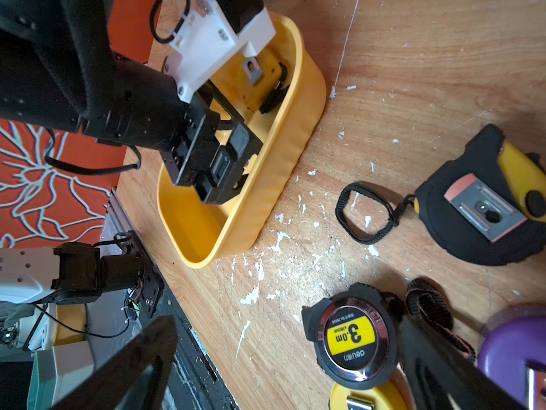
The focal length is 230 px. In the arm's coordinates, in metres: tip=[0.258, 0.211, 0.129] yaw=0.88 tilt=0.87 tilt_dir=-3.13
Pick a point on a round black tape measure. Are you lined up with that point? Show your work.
Round black tape measure: pixel (352, 337)
Spot straight below the gripper: (367, 292)
Offset right in the picture ≈ -0.008 m
Offset up in the picture ≈ -0.026 m
Picture right, in the arm's axes = (cos(yaw), sin(yaw)) = (cos(0.88), sin(0.88)) = (0.637, 0.771)
Picture up, in the arm's axes = (-sin(yaw), cos(yaw)) = (-0.771, 0.637)
Move = offset right × picture right + offset up × picture up = -0.008 × (0.637, 0.771) + (-0.026) × (-0.771, 0.637) = (0.015, -0.023) m
Goal = tip + move = (0.258, 0.211) + (0.015, -0.023) = (0.273, 0.188) m
Length of the move = √(0.015² + (-0.023)²) = 0.027 m
Lined up (within 0.02 m)? 0.027 ≥ 0.02, so no
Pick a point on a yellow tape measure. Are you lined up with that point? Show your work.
Yellow tape measure: pixel (254, 76)
Spot straight below the gripper: (367, 292)
Offset right in the picture ≈ -0.093 m
Offset up in the picture ≈ 0.183 m
Picture right, in the arm's axes = (cos(yaw), sin(yaw)) = (cos(0.88), sin(0.88)) = (0.637, 0.771)
Picture up, in the arm's axes = (-sin(yaw), cos(yaw)) = (-0.771, 0.637)
Move = offset right × picture right + offset up × picture up = -0.093 × (0.637, 0.771) + 0.183 × (-0.771, 0.637) = (-0.200, 0.045) m
Goal = tip + move = (0.258, 0.211) + (-0.200, 0.045) = (0.058, 0.256) m
Length of the move = √((-0.200)² + 0.045²) = 0.205 m
Lined up (within 0.02 m)? 0.205 ≥ 0.02, so no
